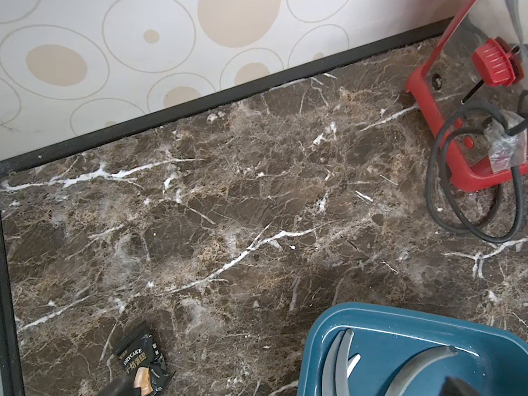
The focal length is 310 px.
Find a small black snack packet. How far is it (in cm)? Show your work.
Pixel: (137, 351)
Edge pixels: (128, 335), (161, 394)
Span in pixels = sqrt((161 - 128)**2 + (394 - 335)**2) = 68 px
True span ~ 7.5 cm
Distance from the camera = focal length * true span / span in pixels = 310 * 7.5 / 68 = 34.2 cm
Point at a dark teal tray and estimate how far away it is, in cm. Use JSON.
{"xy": [495, 362], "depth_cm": 35.6}
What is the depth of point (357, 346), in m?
0.376
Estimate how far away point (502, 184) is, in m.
0.427
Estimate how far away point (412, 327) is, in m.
0.367
